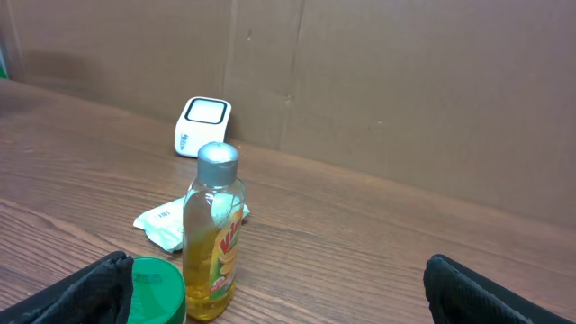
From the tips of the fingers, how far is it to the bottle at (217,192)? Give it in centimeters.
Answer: Looks like 14.0 centimeters.
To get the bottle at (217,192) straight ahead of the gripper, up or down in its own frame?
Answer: It's down in the gripper's frame.
